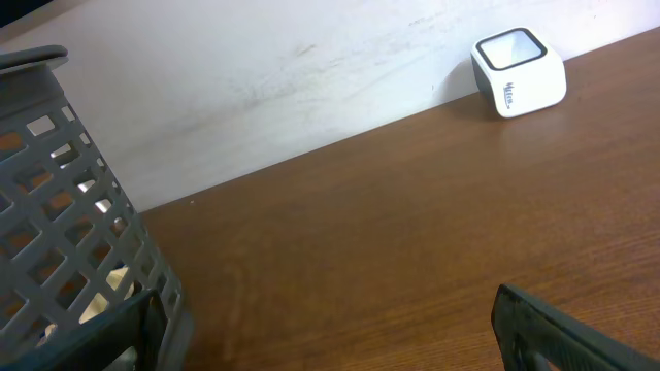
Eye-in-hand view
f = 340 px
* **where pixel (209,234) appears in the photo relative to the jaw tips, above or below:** above
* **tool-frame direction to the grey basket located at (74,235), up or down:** down
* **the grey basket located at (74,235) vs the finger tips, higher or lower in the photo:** higher
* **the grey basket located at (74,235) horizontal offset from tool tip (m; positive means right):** -0.183
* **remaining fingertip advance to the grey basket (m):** 0.126
